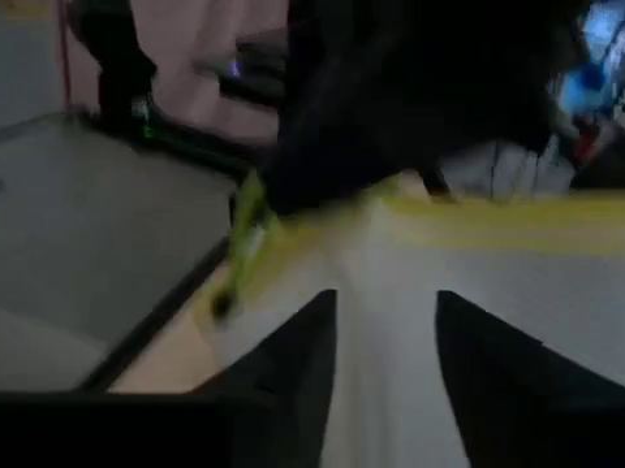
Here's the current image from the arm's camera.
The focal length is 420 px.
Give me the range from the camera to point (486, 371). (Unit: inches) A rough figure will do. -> Approximately 3 inches
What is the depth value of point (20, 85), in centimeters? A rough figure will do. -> Approximately 253 centimeters
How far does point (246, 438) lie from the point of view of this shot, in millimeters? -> Approximately 41 millimeters
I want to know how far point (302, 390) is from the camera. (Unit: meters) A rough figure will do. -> Approximately 0.06 meters
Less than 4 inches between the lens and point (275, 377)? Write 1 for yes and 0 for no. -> 1
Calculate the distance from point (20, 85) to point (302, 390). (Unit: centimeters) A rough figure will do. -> Approximately 310 centimeters
